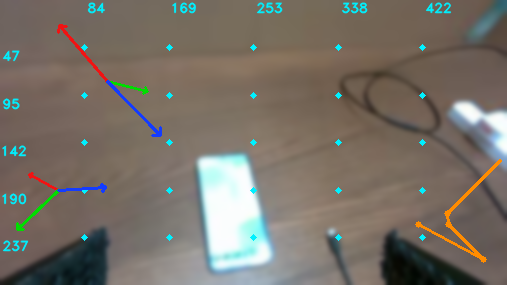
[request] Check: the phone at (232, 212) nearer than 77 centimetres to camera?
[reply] yes
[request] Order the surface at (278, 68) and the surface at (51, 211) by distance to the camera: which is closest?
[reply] the surface at (51, 211)
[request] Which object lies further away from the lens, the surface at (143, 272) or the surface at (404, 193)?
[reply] the surface at (404, 193)
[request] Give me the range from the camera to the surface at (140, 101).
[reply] about 47.5 centimetres
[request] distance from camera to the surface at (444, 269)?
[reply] about 7.0 centimetres
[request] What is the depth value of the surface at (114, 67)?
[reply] about 51.6 centimetres
